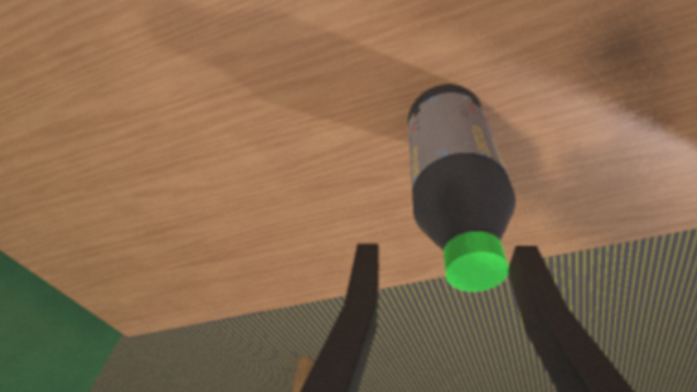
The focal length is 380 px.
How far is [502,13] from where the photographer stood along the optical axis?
239mm

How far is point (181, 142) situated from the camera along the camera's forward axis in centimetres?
33.0

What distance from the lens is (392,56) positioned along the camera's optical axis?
264mm

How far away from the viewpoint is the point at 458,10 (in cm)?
24.0

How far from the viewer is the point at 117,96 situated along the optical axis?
12.12 inches

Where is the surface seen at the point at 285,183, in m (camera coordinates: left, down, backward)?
(0.054, -0.011, -0.348)

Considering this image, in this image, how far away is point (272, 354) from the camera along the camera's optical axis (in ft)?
7.796

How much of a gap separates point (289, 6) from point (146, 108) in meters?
0.142

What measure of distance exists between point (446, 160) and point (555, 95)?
0.429 feet

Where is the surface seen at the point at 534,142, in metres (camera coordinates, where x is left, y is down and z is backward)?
(-0.151, -0.043, -0.296)

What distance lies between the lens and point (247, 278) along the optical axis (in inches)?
17.49

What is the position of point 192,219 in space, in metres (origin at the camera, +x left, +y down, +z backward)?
(0.149, 0.023, -0.388)

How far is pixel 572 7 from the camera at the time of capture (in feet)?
0.759

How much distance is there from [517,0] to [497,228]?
0.151m

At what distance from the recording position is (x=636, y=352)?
207.4cm
